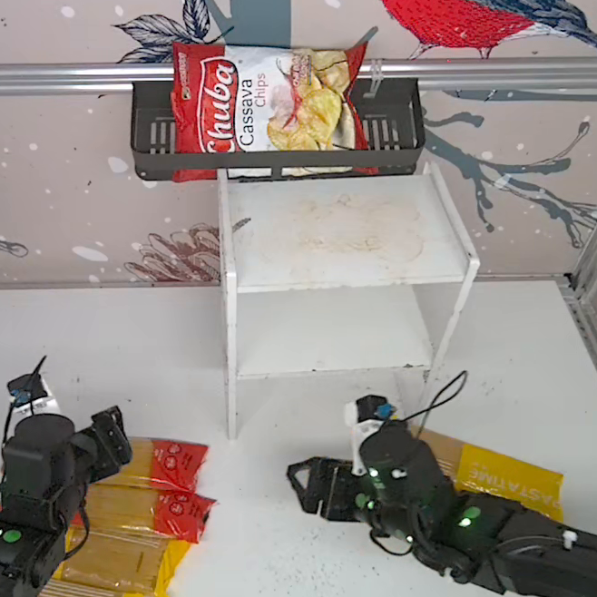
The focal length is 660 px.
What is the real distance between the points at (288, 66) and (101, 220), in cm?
46.9
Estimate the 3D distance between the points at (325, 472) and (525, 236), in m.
0.710
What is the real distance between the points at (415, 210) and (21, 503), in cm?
59.1
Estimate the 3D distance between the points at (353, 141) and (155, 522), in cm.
58.4
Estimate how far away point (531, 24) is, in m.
0.924
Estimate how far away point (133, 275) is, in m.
1.266
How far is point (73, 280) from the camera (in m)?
1.260
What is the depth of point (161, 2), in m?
0.905
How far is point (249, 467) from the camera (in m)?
1.000
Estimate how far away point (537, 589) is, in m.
0.567
